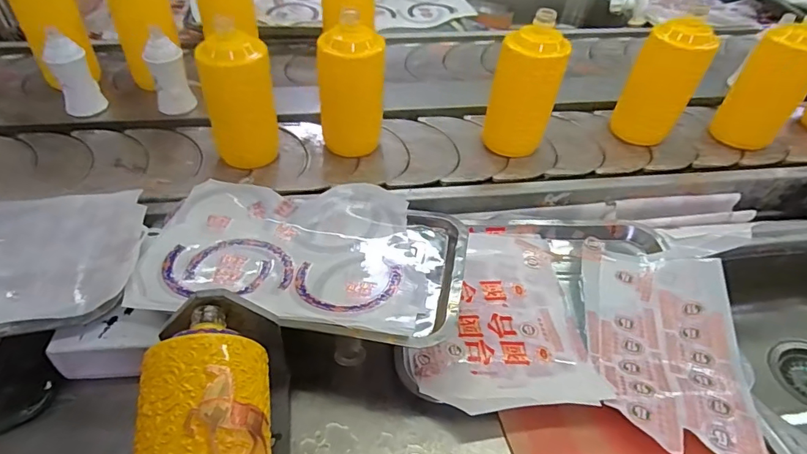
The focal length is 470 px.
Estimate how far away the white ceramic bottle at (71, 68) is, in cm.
70.4
